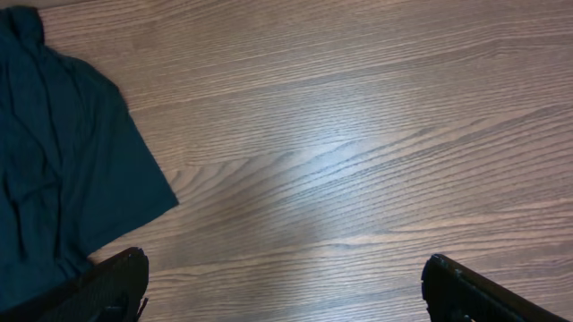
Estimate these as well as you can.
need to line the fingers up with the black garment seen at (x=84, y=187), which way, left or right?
Left.

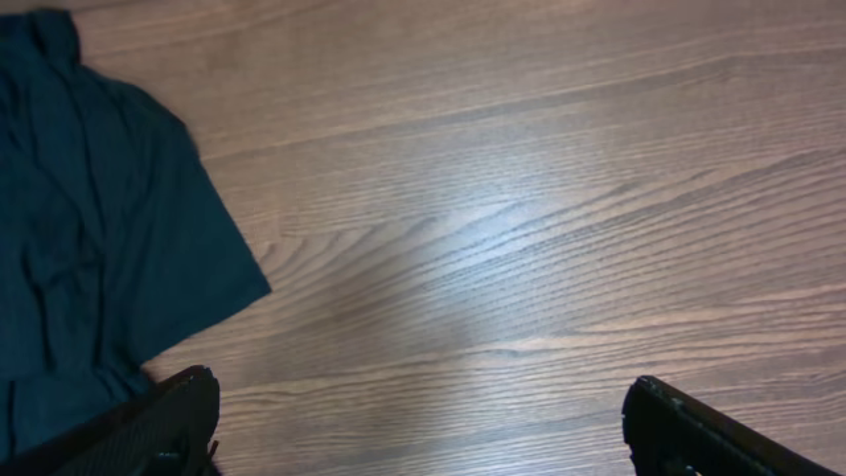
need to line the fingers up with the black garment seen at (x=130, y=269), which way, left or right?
Left.

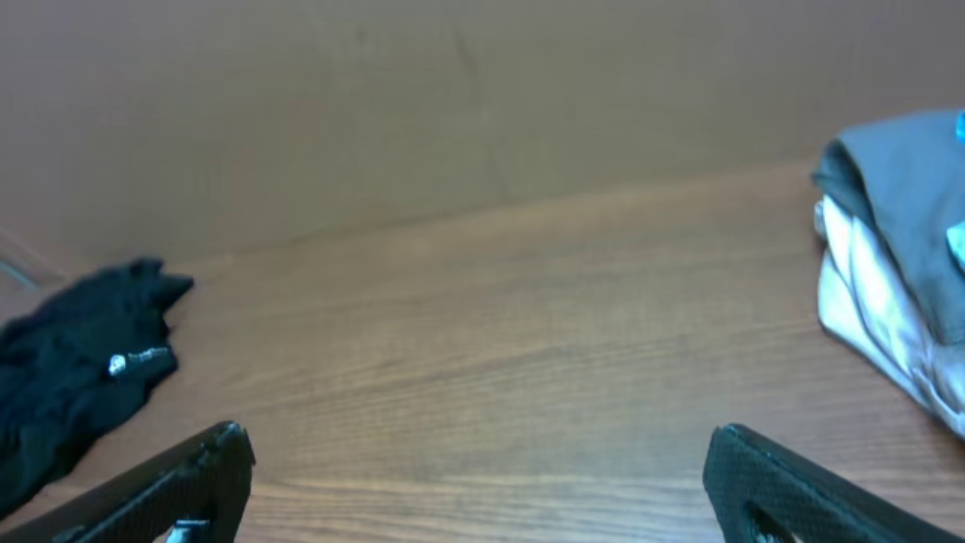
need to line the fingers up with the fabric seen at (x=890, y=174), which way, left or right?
Right.

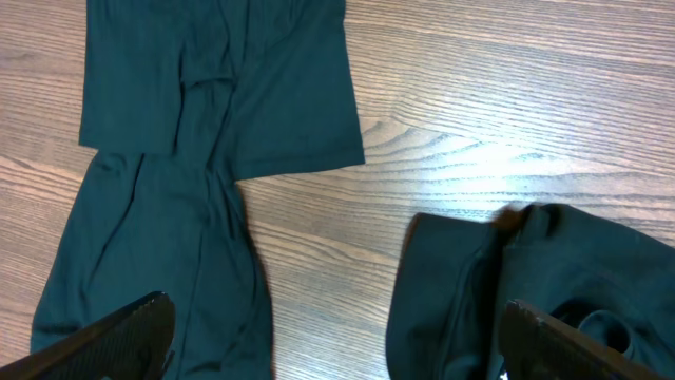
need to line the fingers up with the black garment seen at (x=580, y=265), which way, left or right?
Right.

